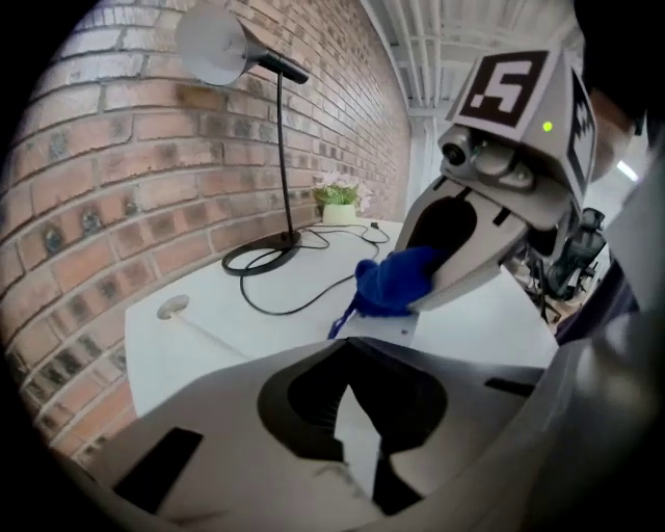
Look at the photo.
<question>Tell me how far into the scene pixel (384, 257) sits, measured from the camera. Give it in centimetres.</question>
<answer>32cm</answer>
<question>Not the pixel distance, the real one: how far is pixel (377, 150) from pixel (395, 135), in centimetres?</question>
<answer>76cm</answer>
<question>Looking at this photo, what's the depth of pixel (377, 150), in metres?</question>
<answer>1.04m</answer>
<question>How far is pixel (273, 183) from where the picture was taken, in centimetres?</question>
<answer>38cm</answer>
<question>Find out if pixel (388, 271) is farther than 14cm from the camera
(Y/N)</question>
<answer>N</answer>
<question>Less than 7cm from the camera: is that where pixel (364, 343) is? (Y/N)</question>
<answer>N</answer>
